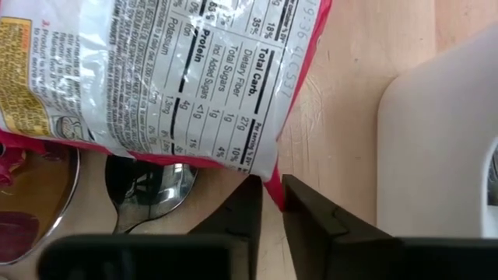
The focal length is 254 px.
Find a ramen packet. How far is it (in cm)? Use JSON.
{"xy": [274, 180], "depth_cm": 8.5}
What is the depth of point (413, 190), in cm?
9.2
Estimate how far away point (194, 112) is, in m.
0.073
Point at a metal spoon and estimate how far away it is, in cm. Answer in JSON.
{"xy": [148, 194], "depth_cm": 11.0}
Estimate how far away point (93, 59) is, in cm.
7.1
